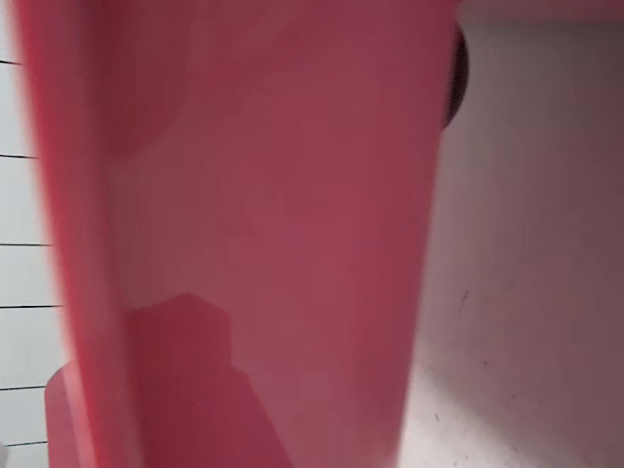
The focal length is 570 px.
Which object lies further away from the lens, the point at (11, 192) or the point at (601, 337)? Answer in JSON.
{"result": "point at (11, 192)"}
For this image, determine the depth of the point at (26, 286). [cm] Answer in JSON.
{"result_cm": 57}
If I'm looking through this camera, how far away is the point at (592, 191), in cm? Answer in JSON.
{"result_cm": 12}
